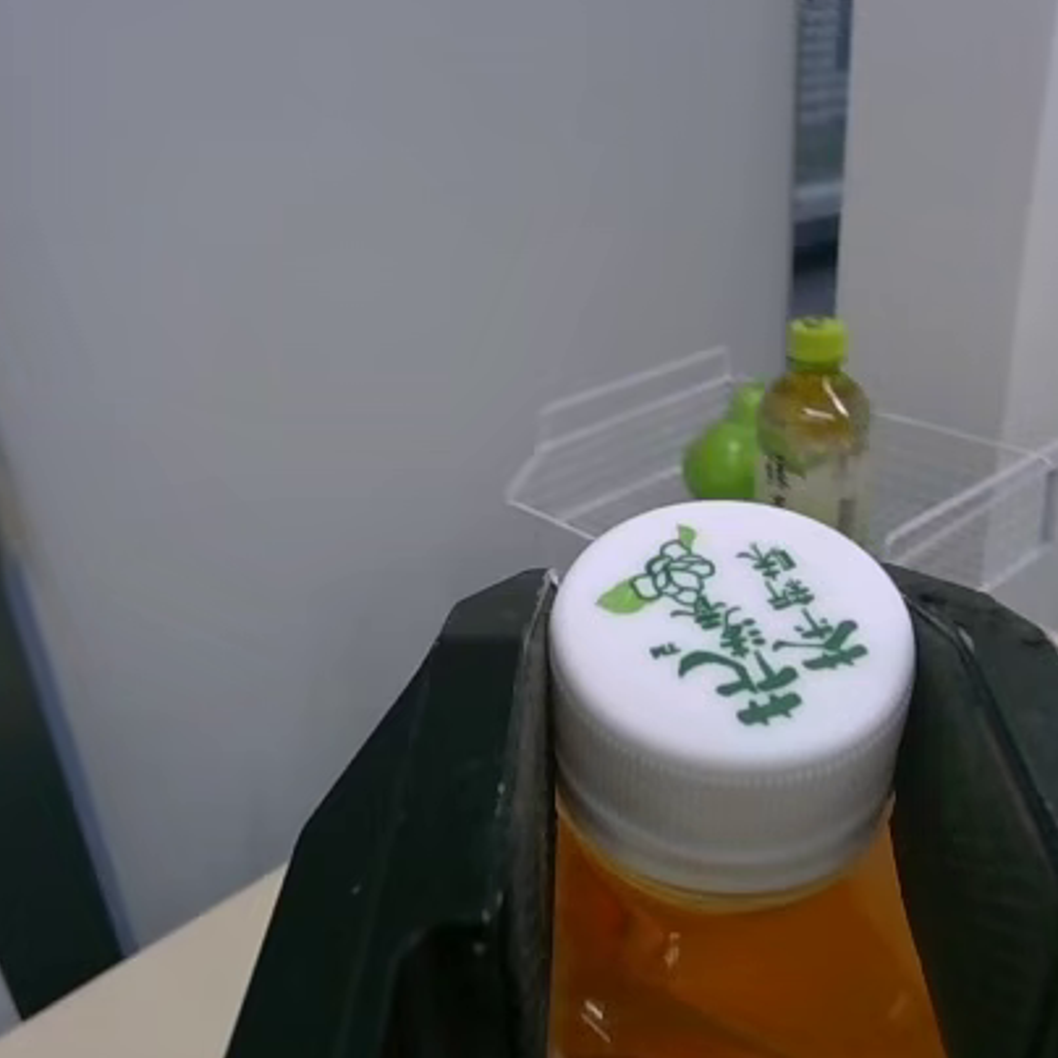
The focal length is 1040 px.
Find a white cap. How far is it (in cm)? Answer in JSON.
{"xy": [731, 648], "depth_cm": 8.4}
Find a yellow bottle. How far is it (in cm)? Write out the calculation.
Location: (813, 412)
Edges: (760, 426), (867, 431)
Size in pixels = √((867 − 760)² + (431 − 426)²) = 107 px
Physical size ≈ 5.6 cm
Depth = focal length × physical size ÷ size in pixels = 1040 × 5.6 ÷ 107 = 54.4 cm
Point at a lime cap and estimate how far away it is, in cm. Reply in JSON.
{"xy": [818, 339], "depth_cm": 52.9}
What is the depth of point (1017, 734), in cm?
6.9
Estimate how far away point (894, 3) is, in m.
0.904
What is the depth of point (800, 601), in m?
0.088
